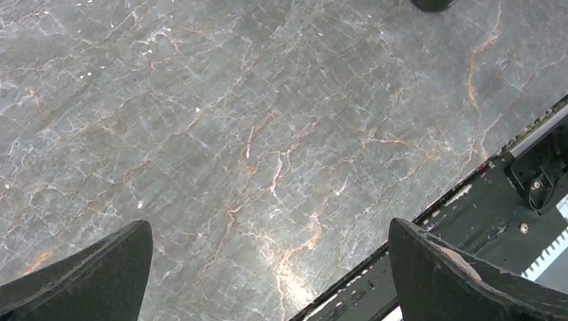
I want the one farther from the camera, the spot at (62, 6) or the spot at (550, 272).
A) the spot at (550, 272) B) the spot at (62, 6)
A)
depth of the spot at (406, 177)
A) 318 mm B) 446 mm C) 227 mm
B)
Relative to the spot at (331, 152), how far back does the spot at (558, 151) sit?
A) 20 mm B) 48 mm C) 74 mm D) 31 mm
C)
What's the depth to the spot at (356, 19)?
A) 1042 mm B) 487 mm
B)
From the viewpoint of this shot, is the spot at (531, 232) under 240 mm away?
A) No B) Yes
A)
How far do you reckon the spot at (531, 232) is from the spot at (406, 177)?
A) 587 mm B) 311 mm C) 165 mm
C)
